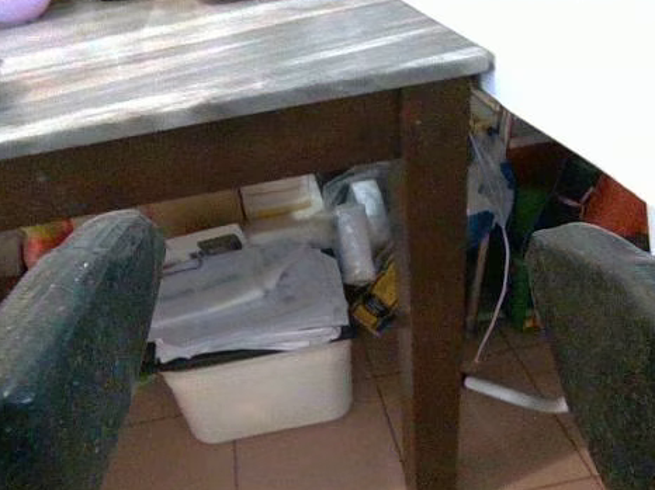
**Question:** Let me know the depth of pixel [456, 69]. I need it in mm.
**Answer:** That's 451 mm.

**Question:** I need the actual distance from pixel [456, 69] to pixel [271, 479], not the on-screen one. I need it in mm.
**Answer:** Looks like 756 mm.

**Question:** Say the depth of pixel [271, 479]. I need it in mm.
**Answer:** 956 mm.

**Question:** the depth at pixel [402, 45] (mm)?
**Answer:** It's 482 mm away.

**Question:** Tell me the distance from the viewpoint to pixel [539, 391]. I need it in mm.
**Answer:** Roughly 1040 mm from the viewpoint.

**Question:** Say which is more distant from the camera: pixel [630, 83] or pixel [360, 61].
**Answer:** That would be pixel [360, 61].

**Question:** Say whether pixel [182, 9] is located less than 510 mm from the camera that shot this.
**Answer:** No.

